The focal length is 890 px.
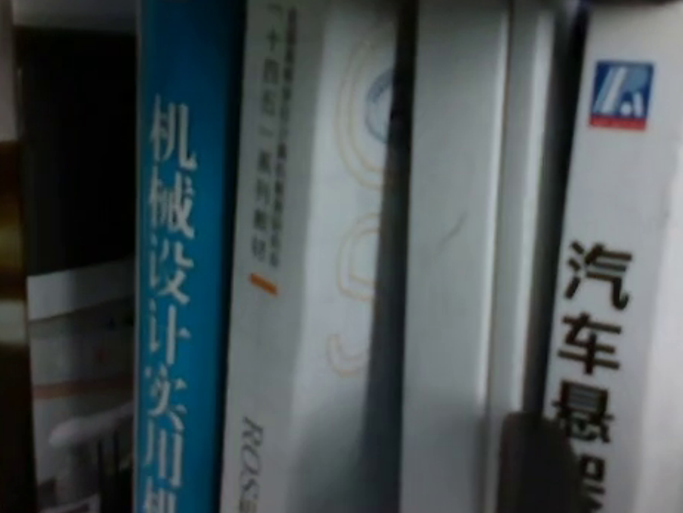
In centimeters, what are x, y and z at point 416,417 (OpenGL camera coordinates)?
(1.1, -2.3, -12.6)

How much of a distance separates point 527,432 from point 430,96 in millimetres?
44

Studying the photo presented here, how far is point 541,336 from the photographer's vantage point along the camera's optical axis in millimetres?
117

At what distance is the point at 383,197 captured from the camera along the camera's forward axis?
125mm

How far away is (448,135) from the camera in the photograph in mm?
115

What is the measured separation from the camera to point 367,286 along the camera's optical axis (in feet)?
0.415

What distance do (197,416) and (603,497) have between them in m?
0.065

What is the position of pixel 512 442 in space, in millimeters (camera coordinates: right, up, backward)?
(20, -22, -104)

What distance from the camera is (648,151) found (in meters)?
0.103

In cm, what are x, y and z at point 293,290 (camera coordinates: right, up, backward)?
(-0.7, -0.5, -12.1)

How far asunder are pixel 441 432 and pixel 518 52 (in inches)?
2.05

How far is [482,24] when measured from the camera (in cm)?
10.8

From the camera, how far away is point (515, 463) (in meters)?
0.098

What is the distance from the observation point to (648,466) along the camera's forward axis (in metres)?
0.111

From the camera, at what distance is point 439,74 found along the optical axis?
0.375 feet

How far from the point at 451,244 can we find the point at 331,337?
0.071 feet

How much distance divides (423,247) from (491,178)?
1.5 centimetres

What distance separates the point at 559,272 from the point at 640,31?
0.030 metres
